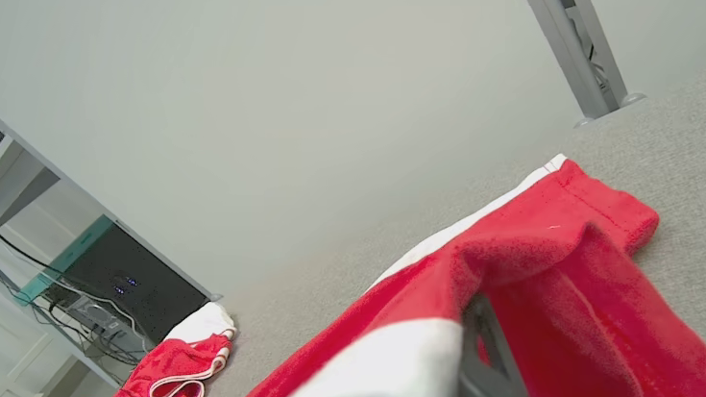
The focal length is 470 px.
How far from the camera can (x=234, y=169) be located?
35.39 inches

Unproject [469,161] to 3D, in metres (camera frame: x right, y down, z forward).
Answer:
(0.183, -0.060, 0.739)

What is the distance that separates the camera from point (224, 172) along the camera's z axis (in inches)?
35.89

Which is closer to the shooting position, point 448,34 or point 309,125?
point 448,34

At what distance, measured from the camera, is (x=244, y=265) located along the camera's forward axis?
1.057m

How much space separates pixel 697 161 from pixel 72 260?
1540 millimetres

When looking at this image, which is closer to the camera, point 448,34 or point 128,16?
point 448,34

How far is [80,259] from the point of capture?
146.4 cm

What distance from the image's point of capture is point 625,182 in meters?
0.281

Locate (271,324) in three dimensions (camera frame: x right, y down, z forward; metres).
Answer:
(-0.078, 0.123, 0.478)

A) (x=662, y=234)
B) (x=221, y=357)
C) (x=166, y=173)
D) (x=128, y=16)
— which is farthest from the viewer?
(x=166, y=173)

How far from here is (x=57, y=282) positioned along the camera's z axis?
141.5 centimetres

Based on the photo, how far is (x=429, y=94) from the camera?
2.272ft

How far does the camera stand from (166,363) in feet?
1.635

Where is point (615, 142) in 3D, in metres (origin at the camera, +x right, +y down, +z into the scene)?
(0.195, -0.043, 0.329)

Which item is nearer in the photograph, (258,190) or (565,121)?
(565,121)

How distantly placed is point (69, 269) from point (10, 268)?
0.666 ft

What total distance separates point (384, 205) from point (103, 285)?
101.1cm

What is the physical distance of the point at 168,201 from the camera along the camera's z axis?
995 mm

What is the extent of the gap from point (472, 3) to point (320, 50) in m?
0.230

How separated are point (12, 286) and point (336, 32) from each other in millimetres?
1329

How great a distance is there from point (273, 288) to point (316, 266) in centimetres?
6.8

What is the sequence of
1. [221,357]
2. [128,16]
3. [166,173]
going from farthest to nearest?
[166,173] > [128,16] > [221,357]
